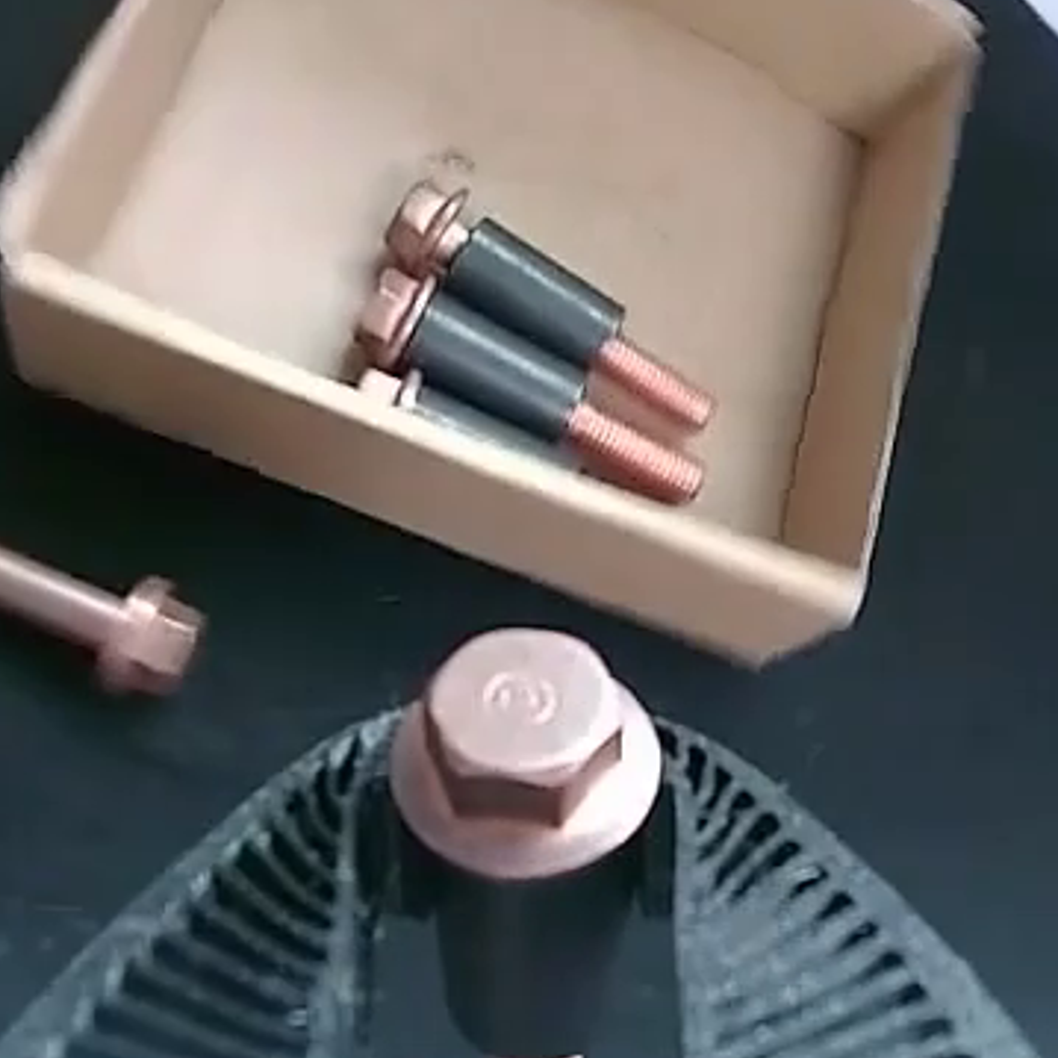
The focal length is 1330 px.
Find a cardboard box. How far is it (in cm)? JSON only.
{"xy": [670, 78], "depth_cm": 32.0}
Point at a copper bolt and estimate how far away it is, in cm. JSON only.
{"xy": [139, 632], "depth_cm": 22.1}
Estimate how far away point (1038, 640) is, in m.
0.307
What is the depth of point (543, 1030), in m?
0.130
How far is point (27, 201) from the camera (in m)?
0.211
